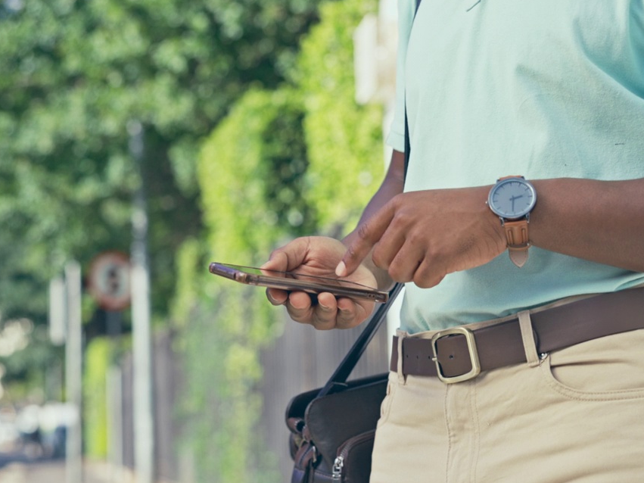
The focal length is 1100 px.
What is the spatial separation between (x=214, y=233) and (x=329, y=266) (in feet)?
31.7

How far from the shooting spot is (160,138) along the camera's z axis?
46.0 ft

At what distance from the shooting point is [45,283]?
113 feet

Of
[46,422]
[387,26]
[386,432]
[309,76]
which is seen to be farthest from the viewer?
[46,422]

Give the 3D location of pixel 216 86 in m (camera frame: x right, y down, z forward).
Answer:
(-1.21, -1.76, 12.65)

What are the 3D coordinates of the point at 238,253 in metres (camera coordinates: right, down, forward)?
(-0.75, 0.11, 9.93)

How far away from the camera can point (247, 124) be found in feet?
33.3

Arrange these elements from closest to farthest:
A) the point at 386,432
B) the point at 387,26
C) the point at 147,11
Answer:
the point at 386,432
the point at 387,26
the point at 147,11

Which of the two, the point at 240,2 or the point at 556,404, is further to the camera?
the point at 240,2

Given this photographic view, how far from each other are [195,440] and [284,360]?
13.7 feet

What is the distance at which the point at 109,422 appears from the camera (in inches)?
955

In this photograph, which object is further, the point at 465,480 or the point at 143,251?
the point at 143,251

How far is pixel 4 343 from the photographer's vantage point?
4366cm

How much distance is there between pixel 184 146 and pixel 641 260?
12.2m

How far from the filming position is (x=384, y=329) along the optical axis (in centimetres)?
591

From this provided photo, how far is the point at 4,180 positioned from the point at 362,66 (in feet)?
32.4

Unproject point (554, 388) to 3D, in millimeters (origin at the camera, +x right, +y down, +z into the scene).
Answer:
(312, 198, 1470)

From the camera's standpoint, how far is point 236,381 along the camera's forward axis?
1009 cm

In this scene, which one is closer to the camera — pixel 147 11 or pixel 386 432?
pixel 386 432

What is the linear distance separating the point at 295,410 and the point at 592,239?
883 mm

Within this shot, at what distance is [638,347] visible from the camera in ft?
4.72

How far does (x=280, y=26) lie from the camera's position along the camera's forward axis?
12632 millimetres

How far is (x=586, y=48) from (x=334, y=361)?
18.7ft
